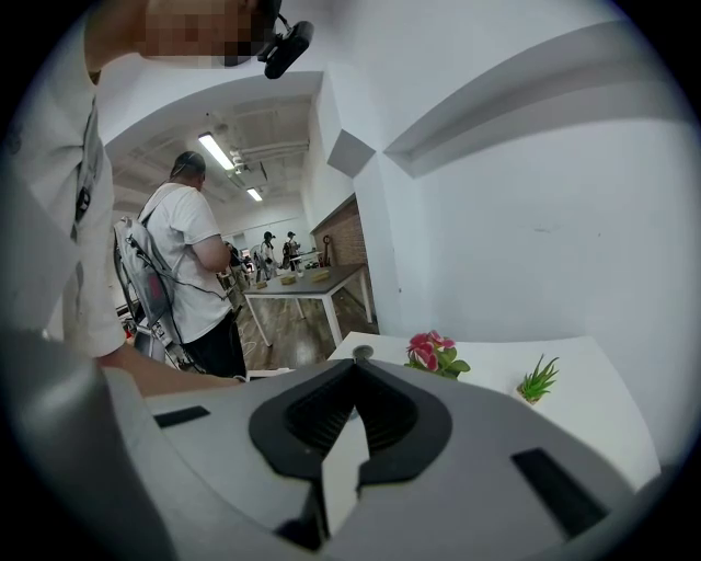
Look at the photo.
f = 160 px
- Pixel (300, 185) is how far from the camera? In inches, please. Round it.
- About 160 inches.
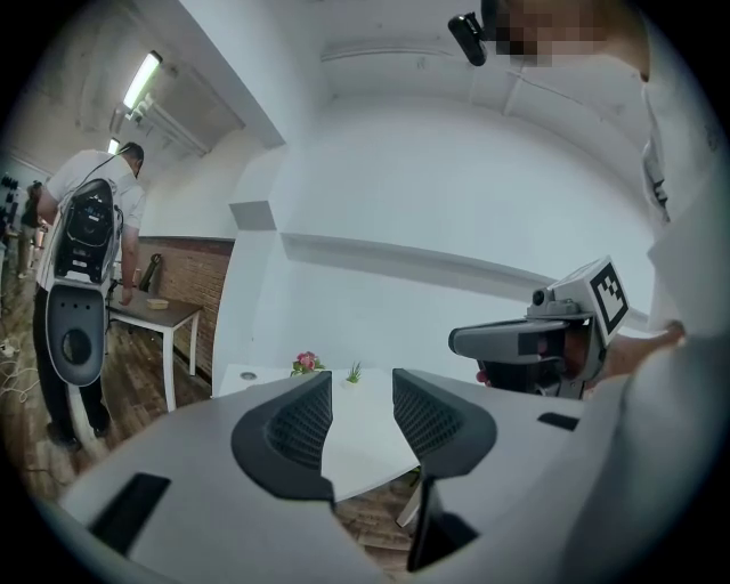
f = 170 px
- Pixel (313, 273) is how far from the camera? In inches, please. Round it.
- About 46 inches.
